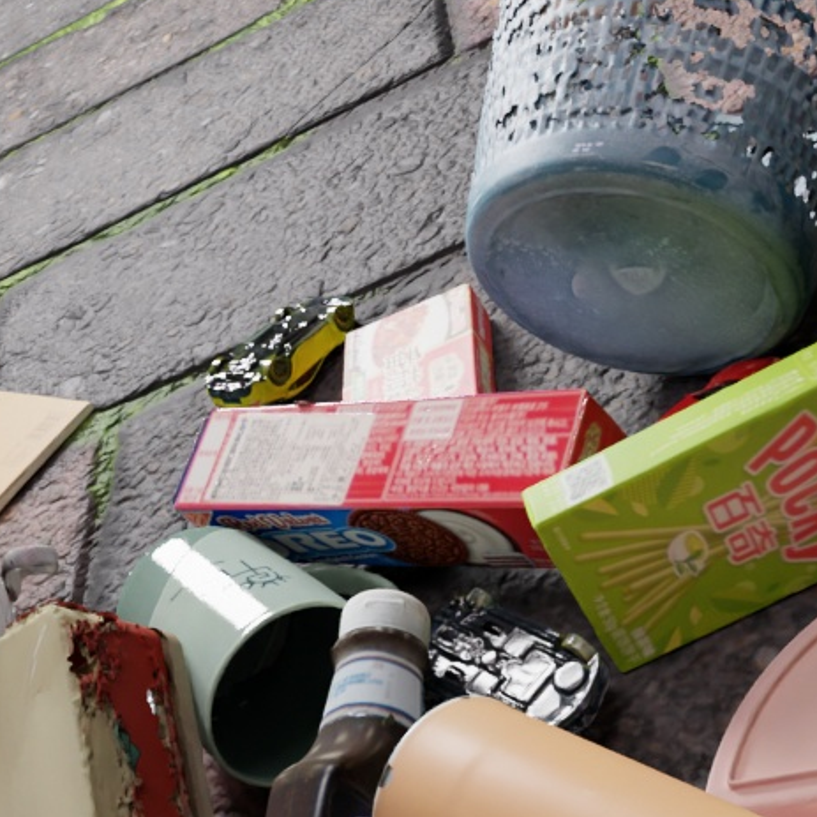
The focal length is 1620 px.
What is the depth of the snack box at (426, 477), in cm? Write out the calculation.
Edges: (187, 460), (621, 437)
Real span ~ 18.8 cm
Span in the image = sqrt((621 - 187)**2 + (460 - 437)**2) = 435 px
Depth = focal length * real span / span in the image = 1620 * 18.8 / 435 = 70.0 cm
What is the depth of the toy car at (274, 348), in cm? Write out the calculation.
Edges: (214, 405), (353, 302)
Real span ~ 9.7 cm
Span in the image = sqrt((353 - 214)**2 + (405 - 302)**2) = 173 px
Depth = focal length * real span / span in the image = 1620 * 9.7 / 173 = 90.8 cm
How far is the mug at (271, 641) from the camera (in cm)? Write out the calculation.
Edges: (348, 568), (239, 781)
Real span ~ 10.3 cm
Span in the image = sqrt((348 - 239)**2 + (781 - 568)**2) = 239 px
Depth = focal length * real span / span in the image = 1620 * 10.3 / 239 = 69.8 cm
